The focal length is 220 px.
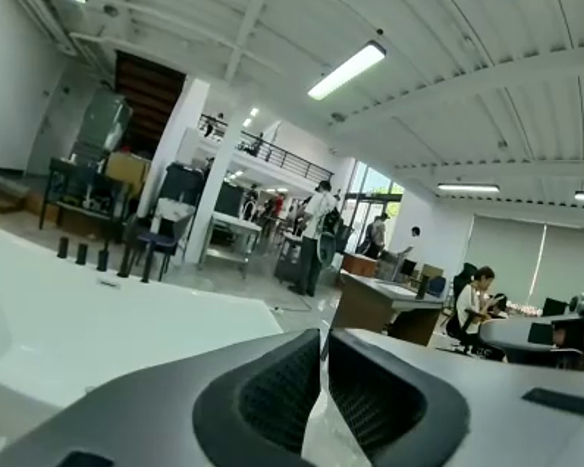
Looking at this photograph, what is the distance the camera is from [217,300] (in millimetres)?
1038

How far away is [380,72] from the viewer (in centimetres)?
196.0

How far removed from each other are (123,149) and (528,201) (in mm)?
7611

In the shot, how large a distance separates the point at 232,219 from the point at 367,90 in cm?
259.9

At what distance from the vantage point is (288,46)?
2.04m

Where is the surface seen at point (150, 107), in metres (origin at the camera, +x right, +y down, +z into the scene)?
(-2.564, -2.153, 3.299)

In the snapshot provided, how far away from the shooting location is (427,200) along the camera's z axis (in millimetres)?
4506

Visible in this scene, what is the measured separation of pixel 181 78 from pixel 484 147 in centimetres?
487.2

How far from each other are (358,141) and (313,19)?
103.08 inches

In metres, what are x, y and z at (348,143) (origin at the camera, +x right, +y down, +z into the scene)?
(1.045, -1.717, 3.883)

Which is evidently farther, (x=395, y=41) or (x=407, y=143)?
(x=407, y=143)

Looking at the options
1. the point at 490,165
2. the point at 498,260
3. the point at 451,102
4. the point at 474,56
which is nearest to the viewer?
the point at 474,56

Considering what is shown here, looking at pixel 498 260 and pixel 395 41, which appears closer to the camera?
pixel 395 41

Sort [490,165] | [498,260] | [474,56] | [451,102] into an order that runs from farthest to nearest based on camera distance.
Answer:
[498,260] → [490,165] → [451,102] → [474,56]

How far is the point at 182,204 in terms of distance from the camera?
263.8 centimetres

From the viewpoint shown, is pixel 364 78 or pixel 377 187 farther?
pixel 377 187

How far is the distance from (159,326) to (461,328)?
9.074 ft

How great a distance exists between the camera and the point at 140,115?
3306mm

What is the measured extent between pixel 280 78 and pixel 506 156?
11.652 feet

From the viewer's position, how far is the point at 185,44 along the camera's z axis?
7.942 feet

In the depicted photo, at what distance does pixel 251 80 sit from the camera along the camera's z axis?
9.877 feet

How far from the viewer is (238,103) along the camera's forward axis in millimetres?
3016

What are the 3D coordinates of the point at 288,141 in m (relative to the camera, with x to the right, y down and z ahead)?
(-0.107, -1.945, 4.479)
